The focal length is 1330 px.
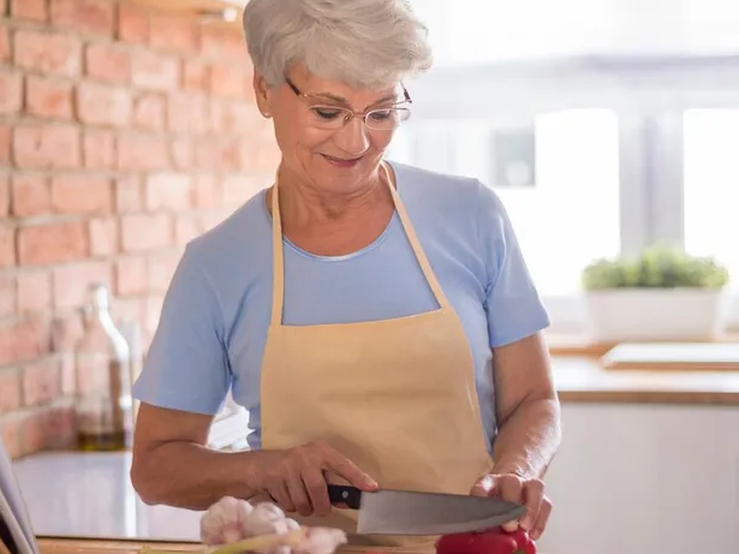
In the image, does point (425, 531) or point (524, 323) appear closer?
point (425, 531)

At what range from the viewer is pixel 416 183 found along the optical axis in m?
1.79

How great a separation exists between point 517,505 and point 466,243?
447 mm

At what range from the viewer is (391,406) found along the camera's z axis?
5.62 ft

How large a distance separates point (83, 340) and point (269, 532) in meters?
1.12

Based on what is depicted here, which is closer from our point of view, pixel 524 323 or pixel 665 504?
pixel 524 323

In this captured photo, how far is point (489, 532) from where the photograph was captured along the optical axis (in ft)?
4.54

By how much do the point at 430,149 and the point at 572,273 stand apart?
493mm

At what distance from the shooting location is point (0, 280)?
83.8 inches

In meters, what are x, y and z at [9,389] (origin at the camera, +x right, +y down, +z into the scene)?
(-0.59, 0.19, 2.18)

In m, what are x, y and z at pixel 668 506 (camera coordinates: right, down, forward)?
(0.60, 0.46, 2.66)

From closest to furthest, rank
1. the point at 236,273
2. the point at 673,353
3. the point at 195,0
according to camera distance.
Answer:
the point at 236,273 → the point at 195,0 → the point at 673,353

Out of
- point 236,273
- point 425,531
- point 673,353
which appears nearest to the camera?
point 425,531

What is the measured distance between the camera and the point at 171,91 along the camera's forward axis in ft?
8.84

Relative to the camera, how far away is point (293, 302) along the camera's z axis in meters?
1.71

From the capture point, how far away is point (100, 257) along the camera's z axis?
2.45 meters

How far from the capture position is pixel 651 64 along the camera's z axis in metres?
3.31

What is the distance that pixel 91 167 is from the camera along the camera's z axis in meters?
2.39

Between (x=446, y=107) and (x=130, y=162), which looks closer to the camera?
(x=130, y=162)

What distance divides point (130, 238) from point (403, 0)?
3.56 ft

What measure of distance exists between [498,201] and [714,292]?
5.04 ft

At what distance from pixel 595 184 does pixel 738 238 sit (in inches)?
15.0

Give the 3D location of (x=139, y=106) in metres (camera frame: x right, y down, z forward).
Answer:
(-0.44, -0.33, 2.56)
